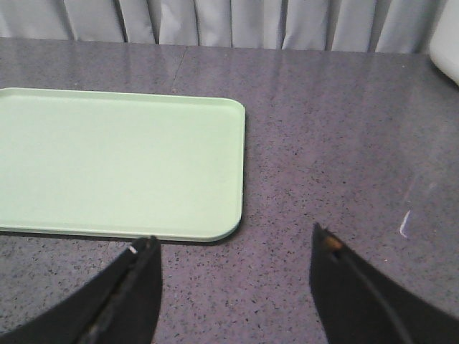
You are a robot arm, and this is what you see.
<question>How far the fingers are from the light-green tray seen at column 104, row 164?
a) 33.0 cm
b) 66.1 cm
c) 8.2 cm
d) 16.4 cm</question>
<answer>a</answer>
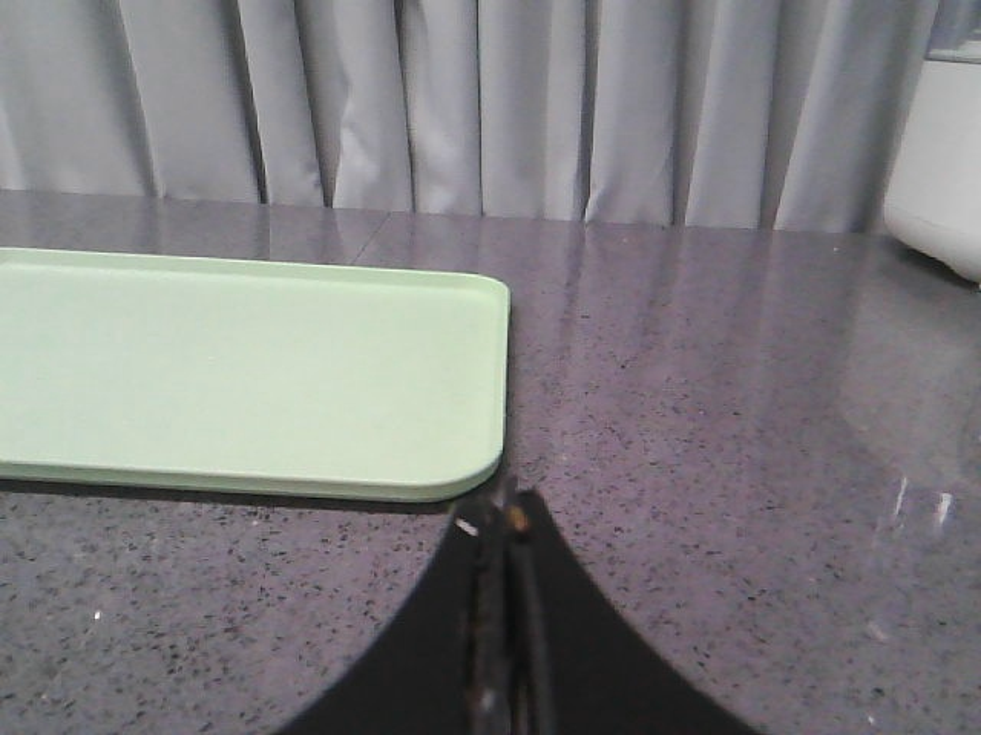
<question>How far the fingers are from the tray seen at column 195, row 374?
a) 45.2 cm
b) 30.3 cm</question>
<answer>b</answer>
